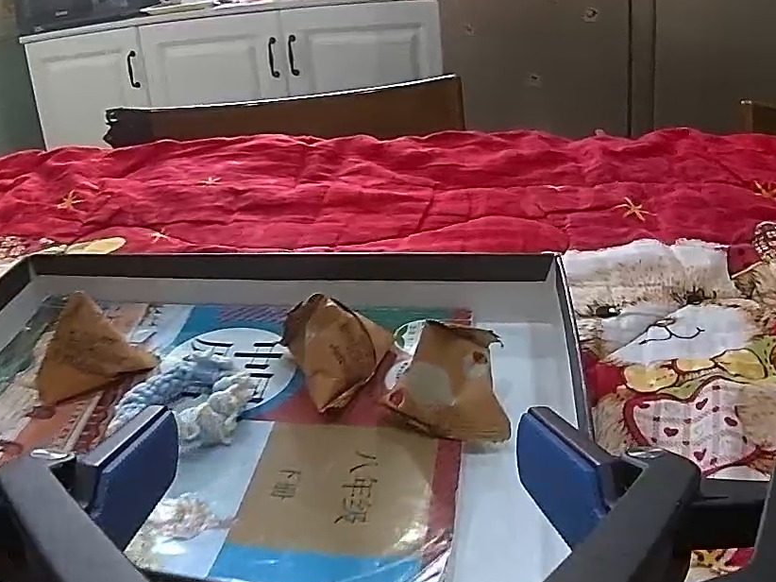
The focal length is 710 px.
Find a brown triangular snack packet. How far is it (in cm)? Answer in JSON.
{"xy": [446, 391], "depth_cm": 27.4}
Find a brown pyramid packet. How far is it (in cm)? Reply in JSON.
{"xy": [89, 352], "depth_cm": 32.4}
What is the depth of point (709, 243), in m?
0.41
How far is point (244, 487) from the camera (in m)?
0.27
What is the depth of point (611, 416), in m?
0.28
